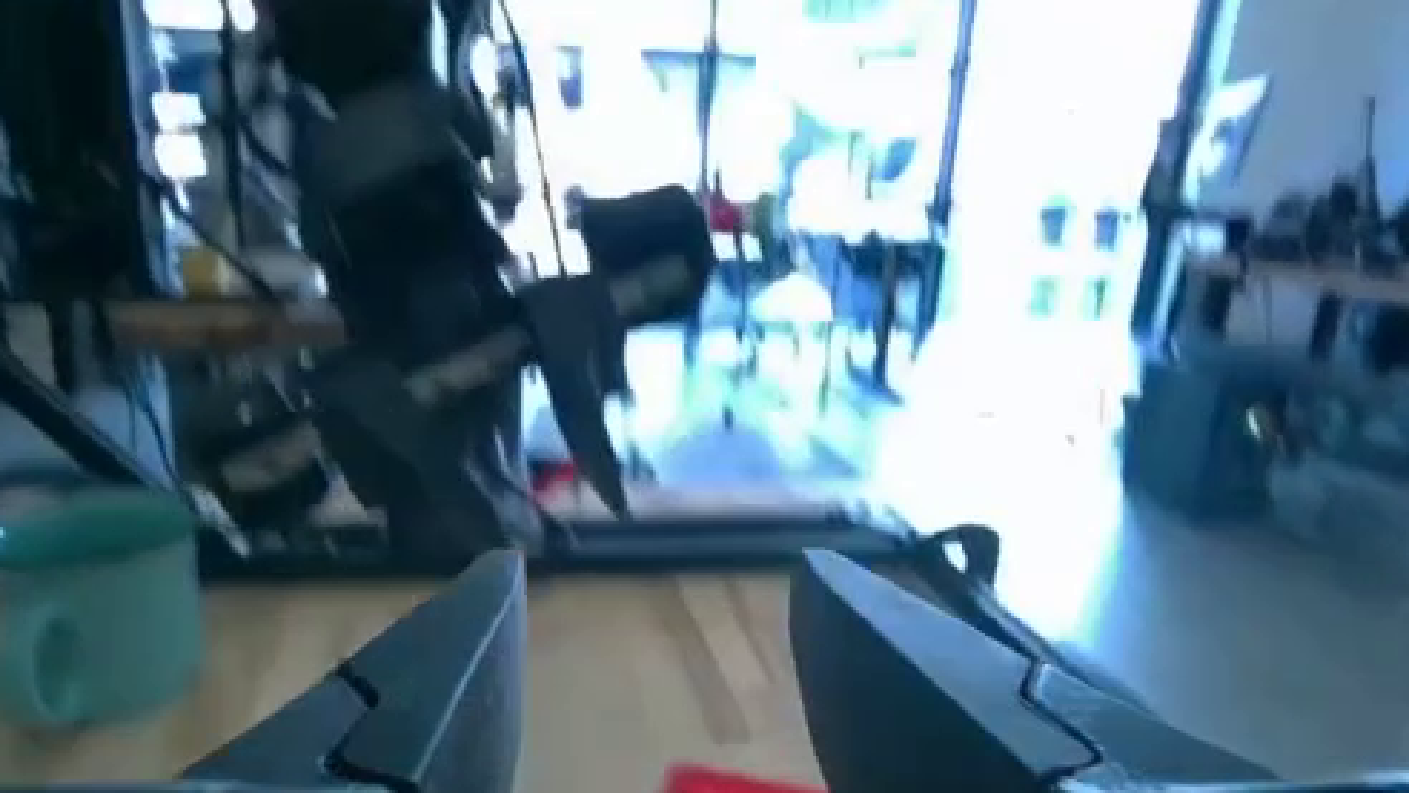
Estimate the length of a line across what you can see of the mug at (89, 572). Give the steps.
Physical size: about 12.7 cm
Edge pixels: (82, 494), (104, 719)
Size in pixels = sqrt((104 - 82)^2 + (719 - 494)^2) = 226 px
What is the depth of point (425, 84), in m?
0.280
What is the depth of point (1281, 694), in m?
2.088
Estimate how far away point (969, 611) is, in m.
0.630
